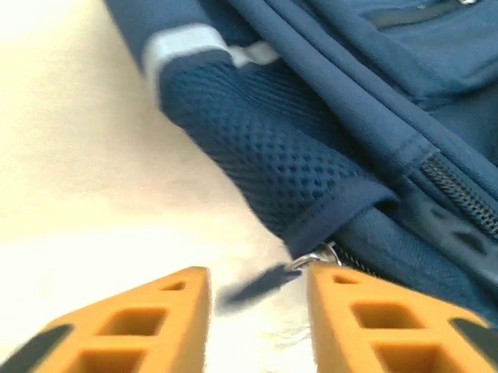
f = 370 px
Gripper-to-large navy blue fabric backpack @ [372, 148] alignment offset, please. In centimetres, please.

4.3 cm to the right / 0.9 cm up.

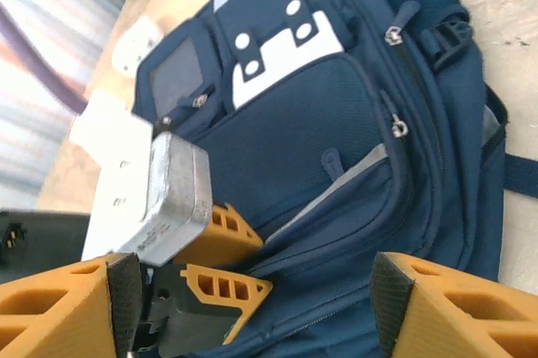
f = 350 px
Gripper-to-backpack @ [326, 82] alignment offset, please. In centimetres, please.

4.9 cm to the right / 0.4 cm up.

